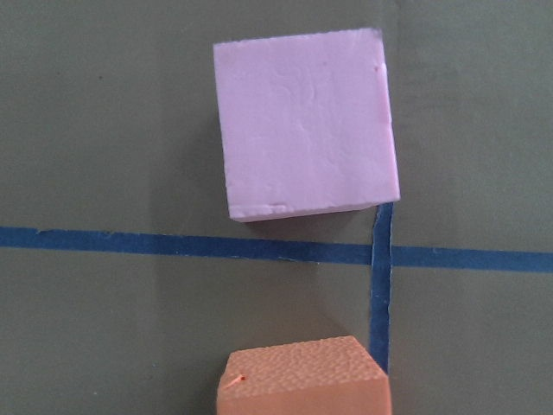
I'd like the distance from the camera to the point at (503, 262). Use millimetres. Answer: 197mm
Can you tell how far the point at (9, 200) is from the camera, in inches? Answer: 7.6in
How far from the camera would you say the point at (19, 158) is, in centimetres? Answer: 19.6cm
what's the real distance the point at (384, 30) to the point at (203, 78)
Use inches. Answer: 3.7in
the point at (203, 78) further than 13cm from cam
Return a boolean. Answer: true
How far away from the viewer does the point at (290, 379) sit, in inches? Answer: 5.7in
